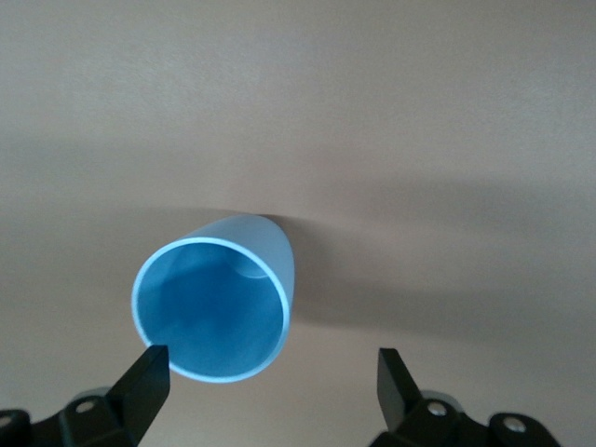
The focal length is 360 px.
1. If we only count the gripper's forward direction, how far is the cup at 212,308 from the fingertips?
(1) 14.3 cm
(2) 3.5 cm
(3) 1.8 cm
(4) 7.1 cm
4
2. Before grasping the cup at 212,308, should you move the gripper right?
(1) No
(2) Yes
1
